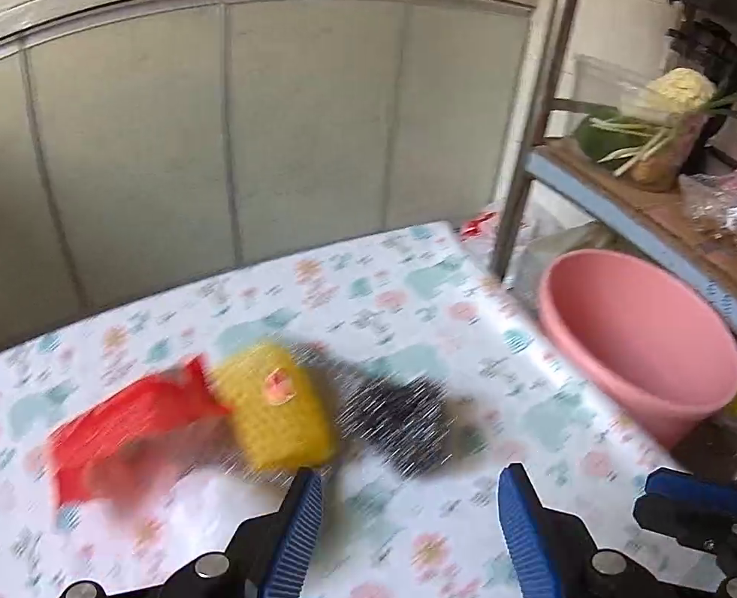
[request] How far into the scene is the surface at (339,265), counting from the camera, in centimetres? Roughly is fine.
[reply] The surface at (339,265) sits about 41 centimetres away.
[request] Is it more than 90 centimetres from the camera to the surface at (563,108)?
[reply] no
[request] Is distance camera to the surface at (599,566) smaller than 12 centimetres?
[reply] yes
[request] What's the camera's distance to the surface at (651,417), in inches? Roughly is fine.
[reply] Maybe 12 inches.
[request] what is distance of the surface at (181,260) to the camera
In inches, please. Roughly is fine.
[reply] About 40 inches from the camera.
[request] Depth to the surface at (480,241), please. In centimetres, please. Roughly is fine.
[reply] Somewhere near 105 centimetres.
